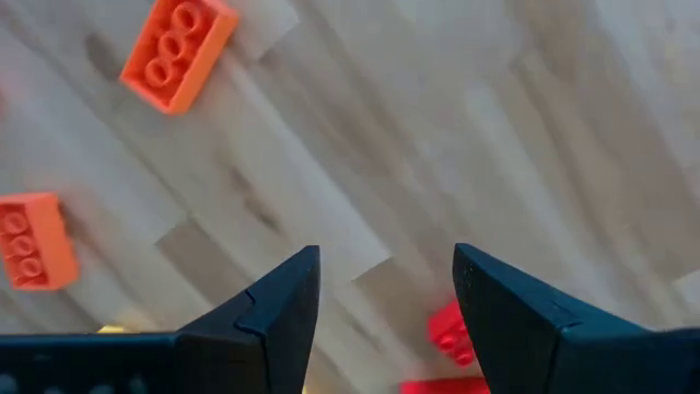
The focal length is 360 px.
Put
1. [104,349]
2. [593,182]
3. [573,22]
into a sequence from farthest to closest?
[593,182], [573,22], [104,349]

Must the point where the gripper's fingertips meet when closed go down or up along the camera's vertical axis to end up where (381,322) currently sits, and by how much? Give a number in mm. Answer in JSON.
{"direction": "down", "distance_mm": 70}

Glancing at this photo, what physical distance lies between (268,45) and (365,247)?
0.442 feet

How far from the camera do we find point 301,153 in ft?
0.71

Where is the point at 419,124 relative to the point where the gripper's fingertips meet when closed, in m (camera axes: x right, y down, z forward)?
(0.026, -0.060, 0.095)

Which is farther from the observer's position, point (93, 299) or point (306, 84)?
point (93, 299)

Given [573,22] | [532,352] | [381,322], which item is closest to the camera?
[532,352]

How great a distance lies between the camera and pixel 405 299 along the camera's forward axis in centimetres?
24.2

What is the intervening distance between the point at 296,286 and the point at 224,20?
162 millimetres

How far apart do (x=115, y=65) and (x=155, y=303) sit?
0.546 ft

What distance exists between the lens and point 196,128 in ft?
0.71

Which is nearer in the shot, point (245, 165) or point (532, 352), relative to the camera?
point (532, 352)

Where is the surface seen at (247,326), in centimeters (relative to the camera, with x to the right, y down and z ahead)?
(-1.8, 2.2, 5.9)

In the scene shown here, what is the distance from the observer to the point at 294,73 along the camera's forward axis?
202 mm

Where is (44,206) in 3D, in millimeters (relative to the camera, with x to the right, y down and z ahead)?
(-204, 6, 229)

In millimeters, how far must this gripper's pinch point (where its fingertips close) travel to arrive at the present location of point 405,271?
131

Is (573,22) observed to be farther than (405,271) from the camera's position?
No

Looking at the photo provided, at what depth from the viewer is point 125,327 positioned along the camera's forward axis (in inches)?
10.67

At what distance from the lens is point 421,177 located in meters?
0.21

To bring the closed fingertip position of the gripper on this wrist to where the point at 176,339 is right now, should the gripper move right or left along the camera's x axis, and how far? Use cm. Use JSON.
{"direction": "left", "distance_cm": 2.9}

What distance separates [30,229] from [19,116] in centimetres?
7.2

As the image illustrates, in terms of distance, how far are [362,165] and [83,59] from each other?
179 mm

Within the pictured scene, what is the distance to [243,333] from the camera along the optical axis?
57 mm

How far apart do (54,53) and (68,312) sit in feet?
0.62

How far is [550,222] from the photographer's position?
0.706 feet

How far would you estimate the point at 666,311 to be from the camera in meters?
0.23

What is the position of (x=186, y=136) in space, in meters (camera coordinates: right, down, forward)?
(-0.106, -0.038, 0.219)
